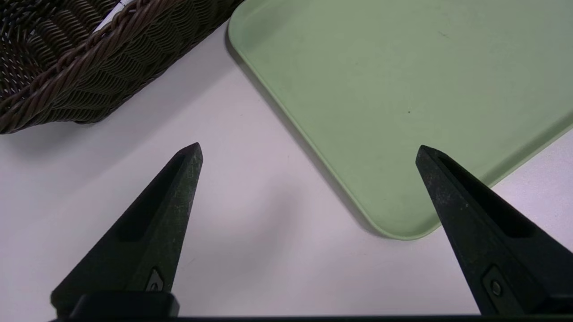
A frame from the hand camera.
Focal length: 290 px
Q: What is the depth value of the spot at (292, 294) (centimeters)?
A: 24.3 cm.
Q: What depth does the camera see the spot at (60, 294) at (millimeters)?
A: 62 mm.
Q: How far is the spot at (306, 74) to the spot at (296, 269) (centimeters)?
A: 17.8 cm.
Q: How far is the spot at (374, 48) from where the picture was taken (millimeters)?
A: 268 mm.
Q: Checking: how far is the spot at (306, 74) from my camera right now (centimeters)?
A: 27.3 cm.
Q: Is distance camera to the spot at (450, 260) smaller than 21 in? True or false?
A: True.
